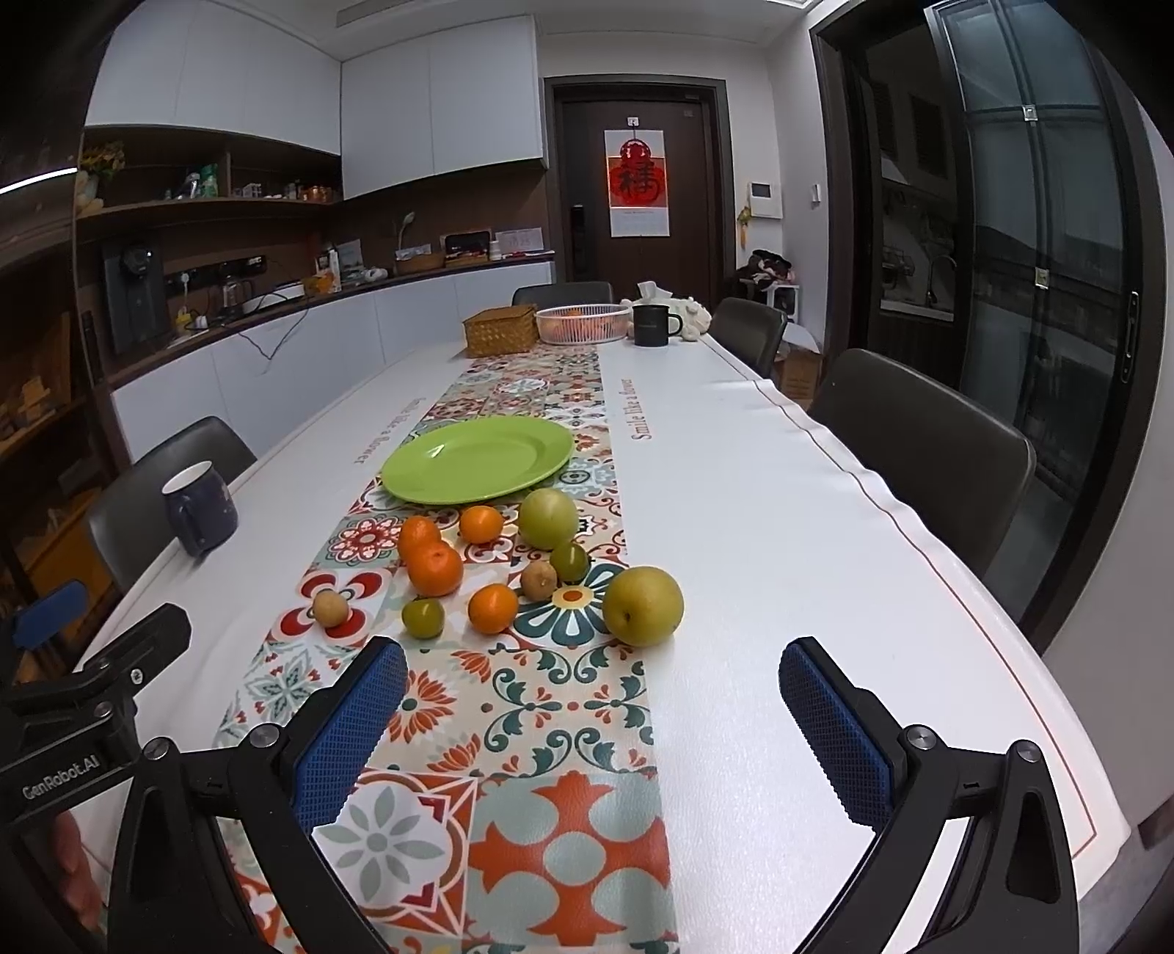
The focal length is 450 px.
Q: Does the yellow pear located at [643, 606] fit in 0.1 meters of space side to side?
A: Yes.
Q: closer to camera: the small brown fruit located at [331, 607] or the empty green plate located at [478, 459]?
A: small brown fruit
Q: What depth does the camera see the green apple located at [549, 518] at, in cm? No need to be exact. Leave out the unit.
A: 35
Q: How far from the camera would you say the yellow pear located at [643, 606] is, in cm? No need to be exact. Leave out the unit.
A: 25
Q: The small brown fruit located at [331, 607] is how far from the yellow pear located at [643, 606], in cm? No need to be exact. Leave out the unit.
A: 22
